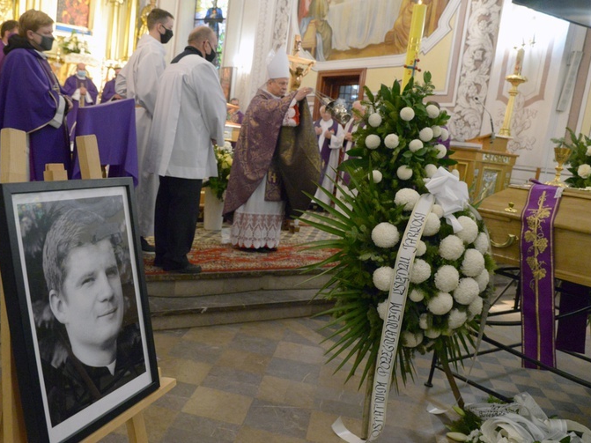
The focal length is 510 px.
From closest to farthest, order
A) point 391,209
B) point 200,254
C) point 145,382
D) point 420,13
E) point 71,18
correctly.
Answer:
1. point 145,382
2. point 391,209
3. point 420,13
4. point 200,254
5. point 71,18

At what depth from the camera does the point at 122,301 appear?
51.7 inches

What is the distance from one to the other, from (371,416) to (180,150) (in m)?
2.08

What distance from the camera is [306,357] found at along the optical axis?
3.00m

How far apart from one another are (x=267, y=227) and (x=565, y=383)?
241cm

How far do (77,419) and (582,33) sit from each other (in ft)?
23.6

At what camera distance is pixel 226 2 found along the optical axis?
12203mm

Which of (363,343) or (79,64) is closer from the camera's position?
(363,343)

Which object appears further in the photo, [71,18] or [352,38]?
[71,18]

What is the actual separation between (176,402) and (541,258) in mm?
1713

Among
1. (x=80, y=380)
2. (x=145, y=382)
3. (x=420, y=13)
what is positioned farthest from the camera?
(x=420, y=13)

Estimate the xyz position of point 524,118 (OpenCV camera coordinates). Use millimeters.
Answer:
(3055, -1375, 6866)

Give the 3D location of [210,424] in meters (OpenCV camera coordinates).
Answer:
(-0.36, 0.85, 2.13)

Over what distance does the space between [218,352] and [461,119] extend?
5.69 m

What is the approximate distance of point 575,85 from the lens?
650 centimetres

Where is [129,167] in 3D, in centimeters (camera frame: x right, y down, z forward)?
(-100, -32, 306)

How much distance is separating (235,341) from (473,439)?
1495 mm

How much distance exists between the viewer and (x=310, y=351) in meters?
3.09

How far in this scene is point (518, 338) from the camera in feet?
13.2

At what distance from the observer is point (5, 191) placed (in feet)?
3.36

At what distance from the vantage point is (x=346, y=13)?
9358 millimetres

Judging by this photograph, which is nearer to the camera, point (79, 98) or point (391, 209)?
point (391, 209)

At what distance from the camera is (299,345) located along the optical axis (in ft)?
10.4
